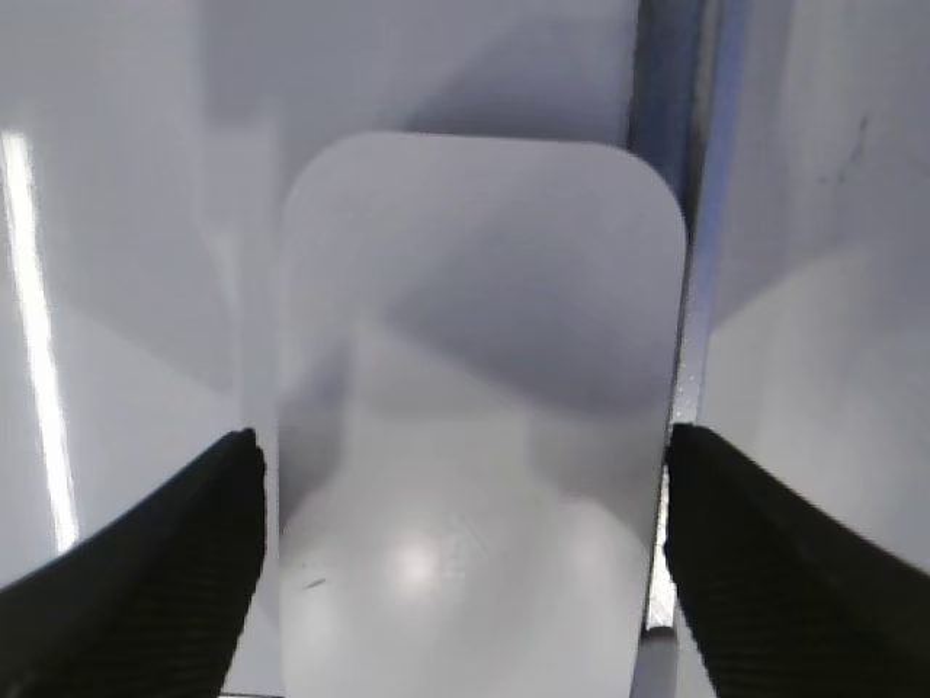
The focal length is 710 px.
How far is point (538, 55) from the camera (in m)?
0.13
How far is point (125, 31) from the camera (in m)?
0.13
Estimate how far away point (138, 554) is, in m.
0.08
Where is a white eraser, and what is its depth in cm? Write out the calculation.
Position in the image: (480, 435)
Edges: (282, 414), (666, 417)
Size in pixels = √((666 − 282)² + (417 − 414)²) = 384 px
Real size ≈ 6.0 cm
Distance from the camera = focal length × real size / size in pixels = 710 × 6.0 / 384 = 11.1 cm
